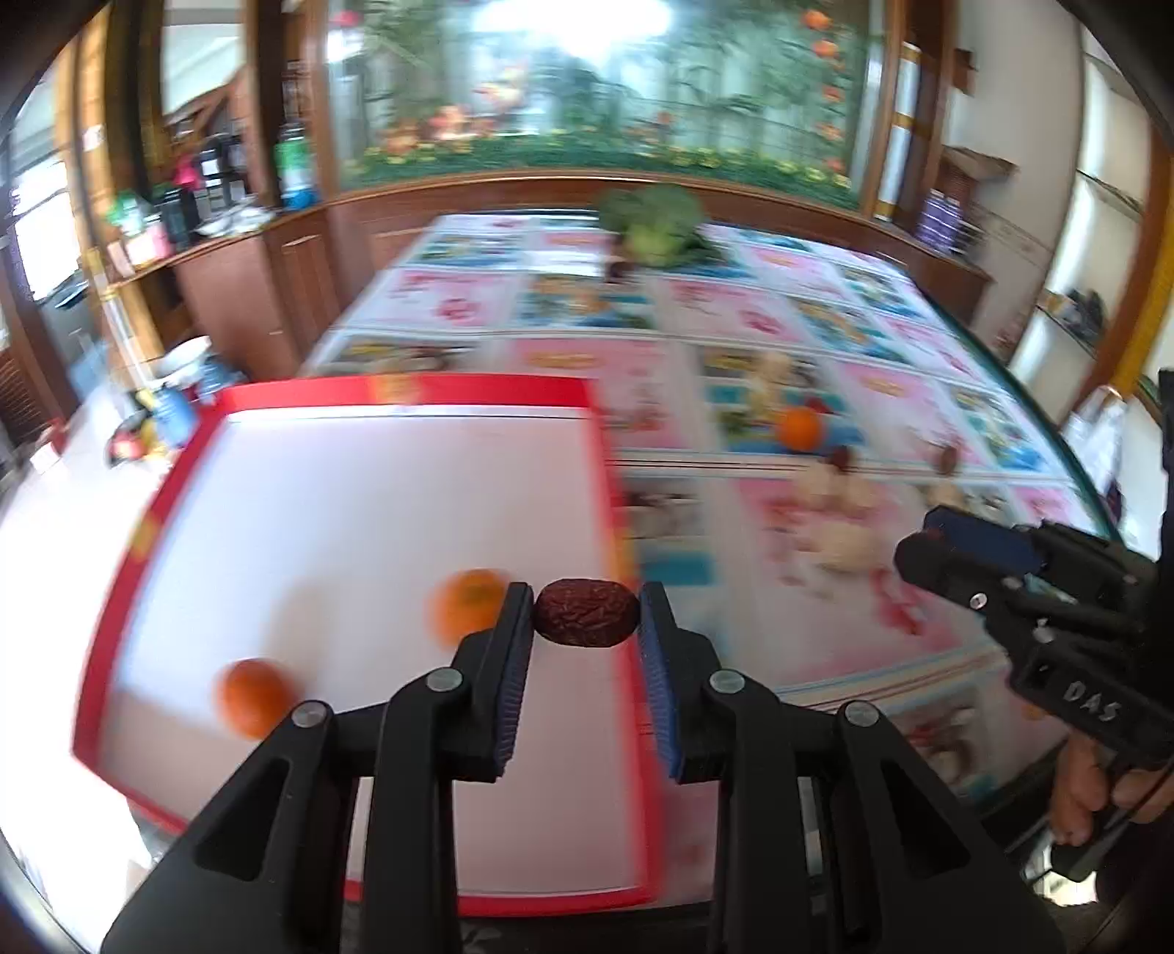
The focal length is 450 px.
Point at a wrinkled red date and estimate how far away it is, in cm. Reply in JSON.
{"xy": [585, 611], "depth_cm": 10.7}
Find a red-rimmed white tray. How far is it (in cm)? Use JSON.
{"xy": [366, 485], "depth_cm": 22.0}
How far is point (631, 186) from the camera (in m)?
1.062
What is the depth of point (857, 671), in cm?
16.5
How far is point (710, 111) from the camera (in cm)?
96.1
